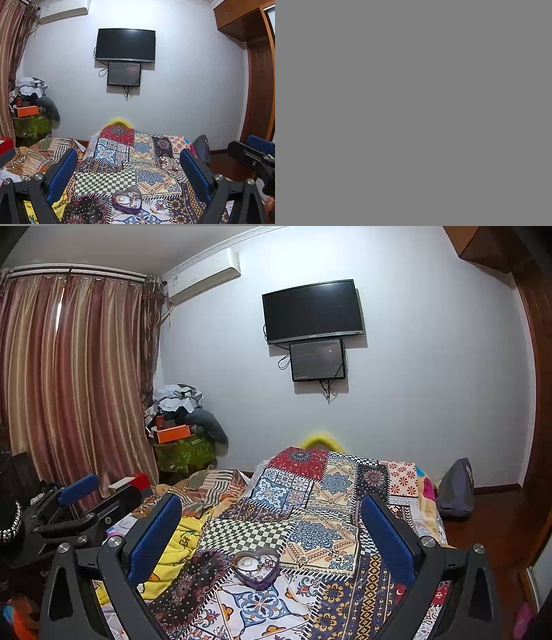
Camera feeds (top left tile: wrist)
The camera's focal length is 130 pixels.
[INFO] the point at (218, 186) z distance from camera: 0.07 m.
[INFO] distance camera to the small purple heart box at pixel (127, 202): 0.34 m.
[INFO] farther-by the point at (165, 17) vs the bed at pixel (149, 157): 0.64 m.
